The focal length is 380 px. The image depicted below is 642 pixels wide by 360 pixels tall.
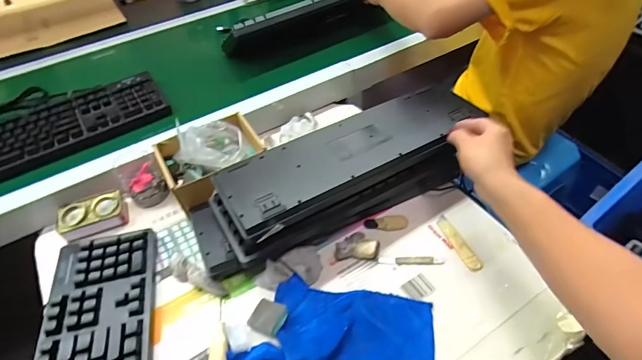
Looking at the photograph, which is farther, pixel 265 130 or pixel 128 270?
pixel 265 130

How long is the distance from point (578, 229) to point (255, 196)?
0.377 metres

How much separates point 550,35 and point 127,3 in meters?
1.076

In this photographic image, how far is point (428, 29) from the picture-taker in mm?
676

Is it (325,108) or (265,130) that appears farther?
(325,108)

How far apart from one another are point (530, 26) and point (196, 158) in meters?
0.596

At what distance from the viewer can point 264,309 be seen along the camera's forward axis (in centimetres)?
51.3

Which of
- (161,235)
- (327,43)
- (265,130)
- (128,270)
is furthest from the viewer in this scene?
(327,43)

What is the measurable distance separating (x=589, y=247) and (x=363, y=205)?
312mm

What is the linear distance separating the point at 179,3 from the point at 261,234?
883 mm

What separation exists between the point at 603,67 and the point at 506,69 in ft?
0.620

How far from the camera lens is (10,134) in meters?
0.704

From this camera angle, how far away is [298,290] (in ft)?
1.745

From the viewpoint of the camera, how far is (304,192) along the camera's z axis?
0.525 m

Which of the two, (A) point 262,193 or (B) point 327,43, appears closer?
(A) point 262,193

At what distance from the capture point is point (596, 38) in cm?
64.2

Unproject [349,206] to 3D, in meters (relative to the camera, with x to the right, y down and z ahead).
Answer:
(0.044, 0.041, 0.578)

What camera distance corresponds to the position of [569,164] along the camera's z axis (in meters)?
1.021

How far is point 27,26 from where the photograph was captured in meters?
1.076

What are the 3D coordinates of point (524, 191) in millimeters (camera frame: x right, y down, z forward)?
(220, 12, 406)

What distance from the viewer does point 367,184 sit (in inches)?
21.94

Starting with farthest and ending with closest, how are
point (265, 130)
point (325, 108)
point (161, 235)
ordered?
point (325, 108)
point (265, 130)
point (161, 235)

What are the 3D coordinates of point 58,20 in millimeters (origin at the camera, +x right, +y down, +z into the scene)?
(-725, -439, 1099)
